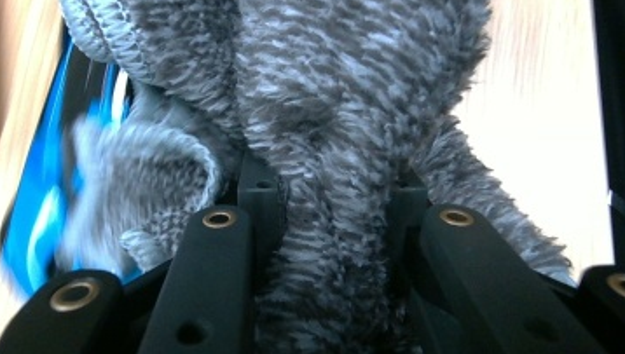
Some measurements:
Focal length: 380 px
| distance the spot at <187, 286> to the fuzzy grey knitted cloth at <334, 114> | 4.5 cm. |
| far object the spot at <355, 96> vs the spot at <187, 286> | The spot at <355, 96>. |
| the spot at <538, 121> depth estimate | 11.3 cm. |
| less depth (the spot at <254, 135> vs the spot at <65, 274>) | The spot at <65, 274>. |
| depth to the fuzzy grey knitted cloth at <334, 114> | 8.1 cm. |
